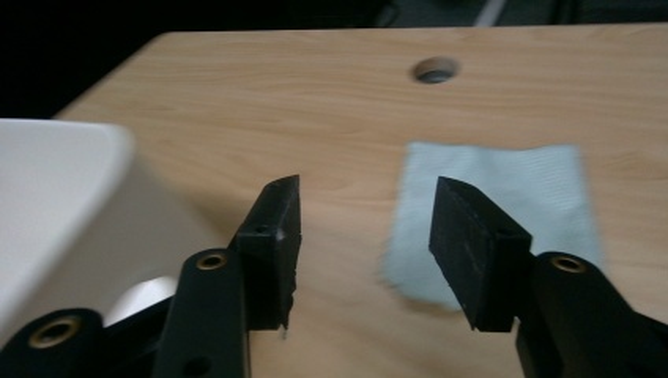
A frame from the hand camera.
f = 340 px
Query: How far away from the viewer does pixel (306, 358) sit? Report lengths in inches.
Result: 8.3 in
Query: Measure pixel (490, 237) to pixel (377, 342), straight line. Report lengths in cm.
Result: 15.9 cm
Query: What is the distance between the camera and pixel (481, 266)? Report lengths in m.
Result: 0.073 m
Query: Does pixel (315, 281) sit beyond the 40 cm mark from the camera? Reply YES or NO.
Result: NO
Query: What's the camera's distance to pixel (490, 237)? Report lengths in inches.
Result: 2.8 in
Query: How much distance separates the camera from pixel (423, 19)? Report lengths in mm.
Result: 1657 mm
